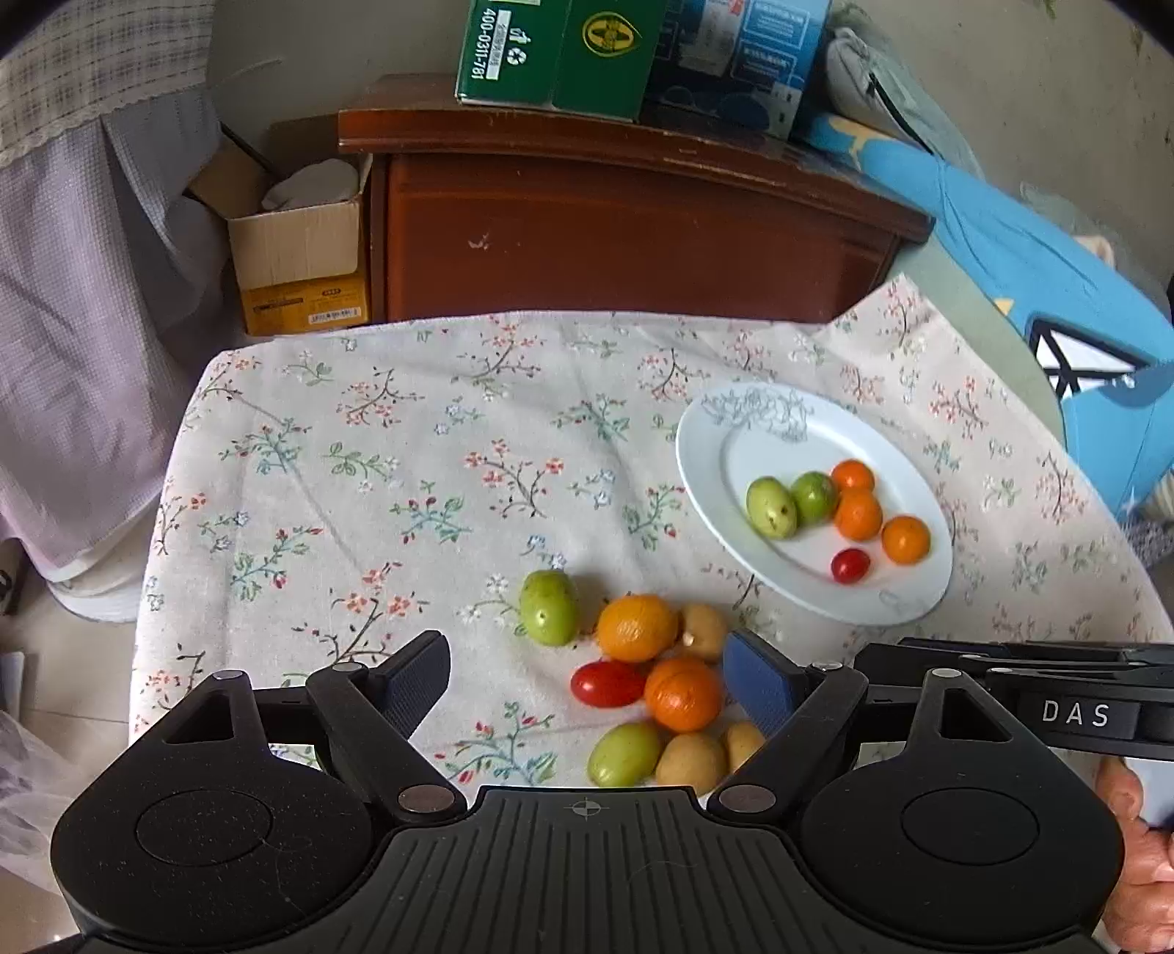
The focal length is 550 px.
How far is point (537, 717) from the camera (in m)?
0.213
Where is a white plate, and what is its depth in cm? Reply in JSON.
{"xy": [739, 435], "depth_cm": 35.2}
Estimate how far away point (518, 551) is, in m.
0.266
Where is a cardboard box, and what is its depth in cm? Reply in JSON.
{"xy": [735, 61], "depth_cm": 42.4}
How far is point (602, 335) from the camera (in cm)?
39.3
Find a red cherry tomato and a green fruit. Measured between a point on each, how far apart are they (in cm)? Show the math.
Red cherry tomato: at (605, 684), depth ≈ 21.3 cm
Green fruit: at (772, 511), depth ≈ 28.0 cm
Difference in the image plane ≈ 11.4 cm
Depth difference = 28.0 − 21.3 = 6.7 cm
Total distance = √(difference in the image plane² + depth difference²) = √(11.4² + 6.7²) = 13.2 cm
